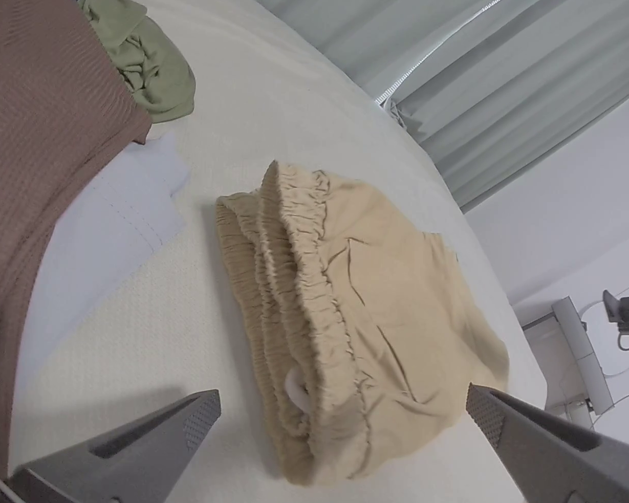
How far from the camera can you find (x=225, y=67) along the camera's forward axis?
0.275 meters

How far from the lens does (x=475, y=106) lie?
1.266 meters

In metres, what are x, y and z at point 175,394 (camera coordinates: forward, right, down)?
(0.096, -0.059, 0.059)

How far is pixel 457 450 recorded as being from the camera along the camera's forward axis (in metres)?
0.194

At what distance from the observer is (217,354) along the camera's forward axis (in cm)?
11.9

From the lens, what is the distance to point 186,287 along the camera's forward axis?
127 mm

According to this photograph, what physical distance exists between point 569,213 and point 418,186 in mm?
1883

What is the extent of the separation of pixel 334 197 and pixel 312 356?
0.295 ft

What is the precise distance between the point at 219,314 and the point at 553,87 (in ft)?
6.812

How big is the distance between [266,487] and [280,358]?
0.062 m

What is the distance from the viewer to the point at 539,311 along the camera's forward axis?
175.4cm

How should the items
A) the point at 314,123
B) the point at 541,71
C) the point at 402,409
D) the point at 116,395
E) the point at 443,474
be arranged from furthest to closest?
the point at 541,71 > the point at 314,123 > the point at 443,474 > the point at 402,409 > the point at 116,395

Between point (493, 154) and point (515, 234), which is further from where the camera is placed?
point (515, 234)

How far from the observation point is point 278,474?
10.0 centimetres

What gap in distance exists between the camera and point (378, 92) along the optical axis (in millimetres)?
1177

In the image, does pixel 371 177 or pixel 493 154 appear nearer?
pixel 371 177

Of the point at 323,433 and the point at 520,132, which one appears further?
the point at 520,132

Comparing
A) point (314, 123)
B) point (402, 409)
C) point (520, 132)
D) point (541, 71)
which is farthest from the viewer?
point (520, 132)

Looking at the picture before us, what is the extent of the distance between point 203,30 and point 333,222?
35.9 cm

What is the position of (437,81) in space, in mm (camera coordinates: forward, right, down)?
(1144, 619, -888)

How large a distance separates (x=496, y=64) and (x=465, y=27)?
0.938ft

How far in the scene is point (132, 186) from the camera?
106 millimetres

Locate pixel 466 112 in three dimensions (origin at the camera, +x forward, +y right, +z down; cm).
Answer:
(130.4, 87.5, -83.0)
